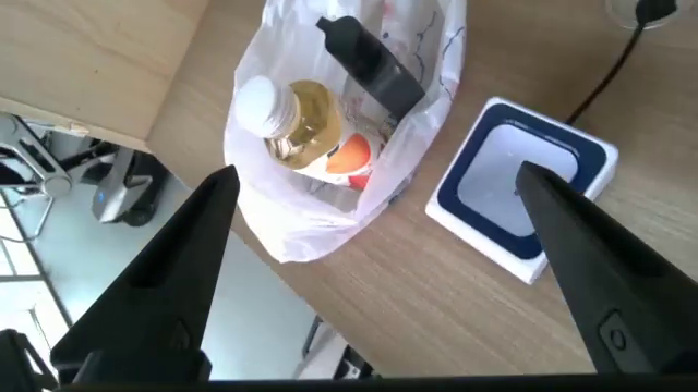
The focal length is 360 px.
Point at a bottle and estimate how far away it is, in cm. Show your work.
Pixel: (323, 143)
Edges: (282, 163), (334, 96)
Size in the image = sqrt((334 - 282)^2 + (163 - 96)^2) = 85 px
Physical size: about 6.9 cm
Depth = focal length * physical size / size in the image = 360 * 6.9 / 85 = 29.2 cm
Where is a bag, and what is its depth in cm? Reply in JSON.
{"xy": [303, 213], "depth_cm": 33.2}
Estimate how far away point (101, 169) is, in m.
1.634
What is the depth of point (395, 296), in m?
0.339
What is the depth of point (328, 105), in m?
0.281
